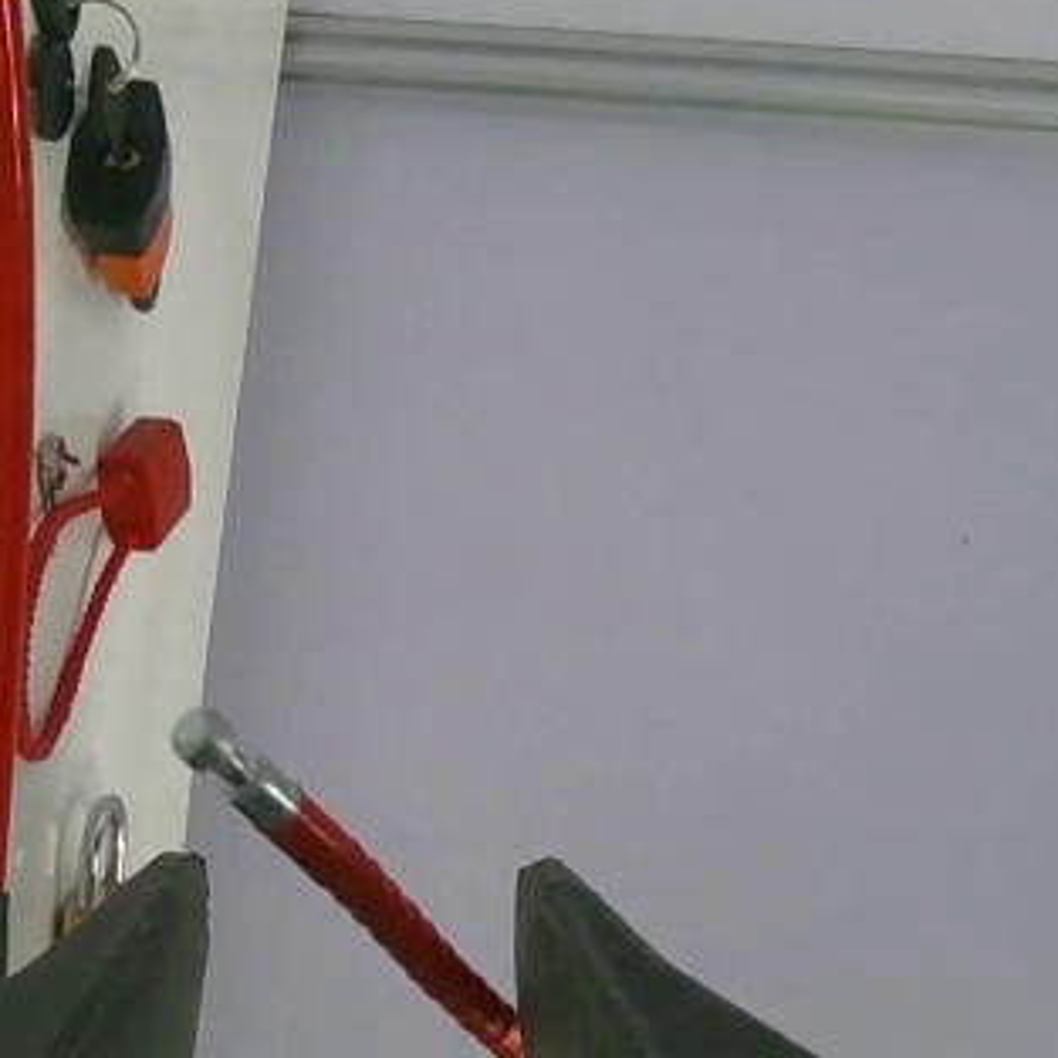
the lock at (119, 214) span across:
28 mm
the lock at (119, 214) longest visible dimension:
65 mm
